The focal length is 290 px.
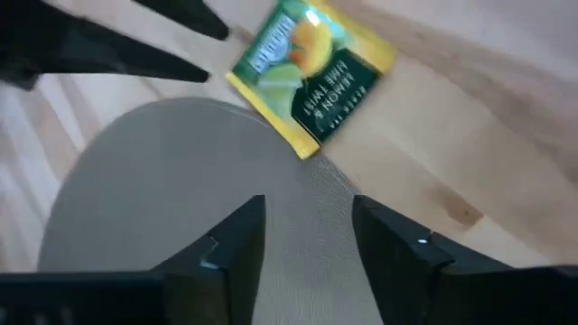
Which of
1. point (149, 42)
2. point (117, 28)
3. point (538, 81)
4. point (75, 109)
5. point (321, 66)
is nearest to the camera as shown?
point (538, 81)

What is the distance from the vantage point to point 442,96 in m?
0.124

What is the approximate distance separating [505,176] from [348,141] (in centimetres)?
6.4

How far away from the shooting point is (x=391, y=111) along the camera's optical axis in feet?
0.439

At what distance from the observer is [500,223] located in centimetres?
11.1

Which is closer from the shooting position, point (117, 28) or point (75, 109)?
point (117, 28)

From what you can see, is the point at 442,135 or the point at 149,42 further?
the point at 149,42

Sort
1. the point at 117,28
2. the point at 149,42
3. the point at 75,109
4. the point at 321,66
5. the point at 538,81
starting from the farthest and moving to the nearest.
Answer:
the point at 75,109
the point at 117,28
the point at 149,42
the point at 321,66
the point at 538,81

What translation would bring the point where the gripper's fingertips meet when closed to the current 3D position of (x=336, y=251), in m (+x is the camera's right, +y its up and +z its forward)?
(0.013, -0.025, 0.033)

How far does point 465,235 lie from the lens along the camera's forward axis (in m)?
0.117

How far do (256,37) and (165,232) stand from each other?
5.55 inches

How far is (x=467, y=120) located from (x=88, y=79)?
298mm

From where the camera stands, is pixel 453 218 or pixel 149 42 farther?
pixel 149 42

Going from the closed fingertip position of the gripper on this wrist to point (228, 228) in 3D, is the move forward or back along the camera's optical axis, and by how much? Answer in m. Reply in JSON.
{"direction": "back", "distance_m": 0.032}

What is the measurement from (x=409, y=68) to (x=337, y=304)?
0.115 metres

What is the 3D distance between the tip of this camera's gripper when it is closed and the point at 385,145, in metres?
0.050

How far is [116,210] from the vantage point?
22.9 cm

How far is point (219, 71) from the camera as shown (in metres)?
0.187

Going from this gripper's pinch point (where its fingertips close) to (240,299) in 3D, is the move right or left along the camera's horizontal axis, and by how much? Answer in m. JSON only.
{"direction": "left", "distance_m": 0.022}

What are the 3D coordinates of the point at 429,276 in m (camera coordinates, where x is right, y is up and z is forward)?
(0.030, -0.024, 0.061)

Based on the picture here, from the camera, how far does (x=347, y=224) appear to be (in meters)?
0.140

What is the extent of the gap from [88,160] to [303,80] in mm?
214

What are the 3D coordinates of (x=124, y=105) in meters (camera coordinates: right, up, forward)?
(-0.132, 0.045, 0.236)

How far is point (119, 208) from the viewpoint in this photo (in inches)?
8.94

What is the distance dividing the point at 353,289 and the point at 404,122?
8.0 cm

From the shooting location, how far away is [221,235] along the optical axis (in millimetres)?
73

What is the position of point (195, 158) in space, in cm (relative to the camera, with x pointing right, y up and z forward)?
(-6.0, 0.2, 19.2)
